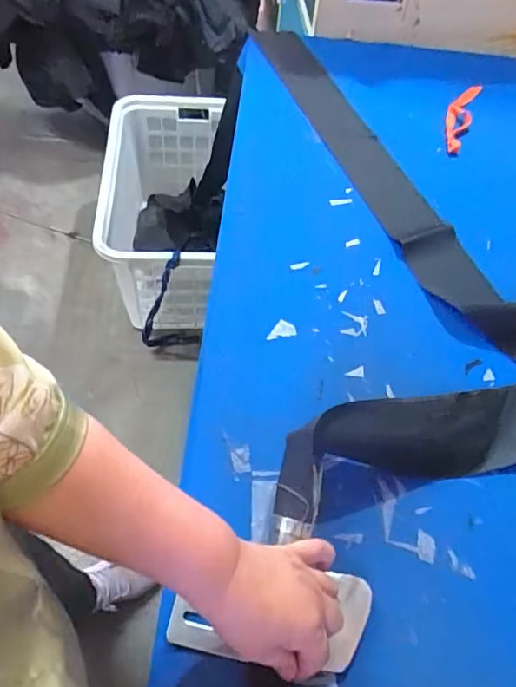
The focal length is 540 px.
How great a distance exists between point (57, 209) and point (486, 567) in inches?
68.33

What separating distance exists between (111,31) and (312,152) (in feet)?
3.52

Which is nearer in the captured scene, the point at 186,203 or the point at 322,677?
the point at 322,677

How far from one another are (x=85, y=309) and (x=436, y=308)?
1185 mm

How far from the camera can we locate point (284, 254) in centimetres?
73.1

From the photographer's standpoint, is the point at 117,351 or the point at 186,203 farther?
the point at 186,203

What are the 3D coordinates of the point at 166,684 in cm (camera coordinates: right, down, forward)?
(-7.4, 27.7, 44.0)

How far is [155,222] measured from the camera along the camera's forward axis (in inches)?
72.07

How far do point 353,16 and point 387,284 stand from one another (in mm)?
671

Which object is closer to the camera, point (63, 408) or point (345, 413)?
point (63, 408)

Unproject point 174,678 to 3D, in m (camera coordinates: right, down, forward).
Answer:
(-0.068, 0.274, 0.442)

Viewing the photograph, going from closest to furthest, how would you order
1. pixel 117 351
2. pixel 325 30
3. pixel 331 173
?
pixel 331 173, pixel 325 30, pixel 117 351

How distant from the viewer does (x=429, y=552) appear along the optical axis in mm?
516

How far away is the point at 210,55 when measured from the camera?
173.8 cm

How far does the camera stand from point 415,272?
2.369ft

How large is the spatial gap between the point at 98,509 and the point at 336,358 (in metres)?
0.37

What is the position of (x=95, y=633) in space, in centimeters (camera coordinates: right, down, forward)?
(-35.3, 63.3, 118.0)

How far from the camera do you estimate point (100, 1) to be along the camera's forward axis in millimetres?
1551

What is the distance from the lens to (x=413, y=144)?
95.7 cm

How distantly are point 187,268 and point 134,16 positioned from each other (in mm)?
840

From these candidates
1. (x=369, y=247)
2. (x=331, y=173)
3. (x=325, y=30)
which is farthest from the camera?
(x=325, y=30)

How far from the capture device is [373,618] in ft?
1.59

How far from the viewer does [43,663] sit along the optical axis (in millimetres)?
271
